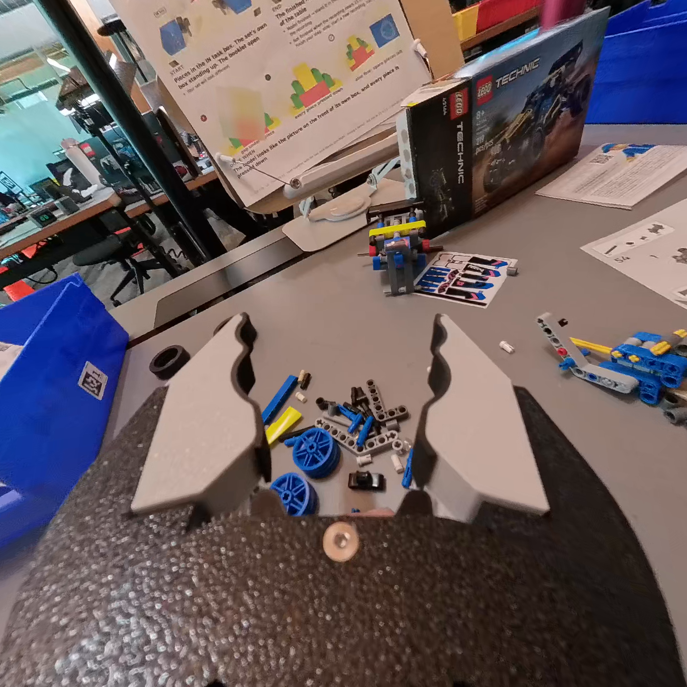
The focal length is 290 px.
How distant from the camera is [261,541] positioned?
50 mm

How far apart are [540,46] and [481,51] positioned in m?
1.97

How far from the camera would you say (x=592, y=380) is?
18.5 cm

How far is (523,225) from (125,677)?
41.1 centimetres

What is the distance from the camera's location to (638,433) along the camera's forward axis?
16.2 centimetres

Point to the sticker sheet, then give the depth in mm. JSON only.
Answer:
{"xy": [464, 277], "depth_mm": 298}

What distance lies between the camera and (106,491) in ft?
0.20

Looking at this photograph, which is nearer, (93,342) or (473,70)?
(473,70)

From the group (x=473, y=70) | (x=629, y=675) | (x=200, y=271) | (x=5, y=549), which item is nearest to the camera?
(x=629, y=675)

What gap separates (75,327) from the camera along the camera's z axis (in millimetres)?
325

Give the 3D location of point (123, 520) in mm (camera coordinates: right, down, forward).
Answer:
(-43, 35, 56)

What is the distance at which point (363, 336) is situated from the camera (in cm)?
28.4

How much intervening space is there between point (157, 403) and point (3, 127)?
6193mm

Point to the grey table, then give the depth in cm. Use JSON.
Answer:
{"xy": [334, 334], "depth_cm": 29.9}

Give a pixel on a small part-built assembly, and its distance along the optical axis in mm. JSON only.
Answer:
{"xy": [398, 253], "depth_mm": 284}

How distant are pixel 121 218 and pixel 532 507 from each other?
6.459 ft

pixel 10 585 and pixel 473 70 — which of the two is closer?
pixel 10 585

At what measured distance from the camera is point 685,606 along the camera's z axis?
0.385 feet

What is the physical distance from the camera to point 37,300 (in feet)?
1.22

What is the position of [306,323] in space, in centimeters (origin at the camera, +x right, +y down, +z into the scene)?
(-4.1, -2.3, 32.6)
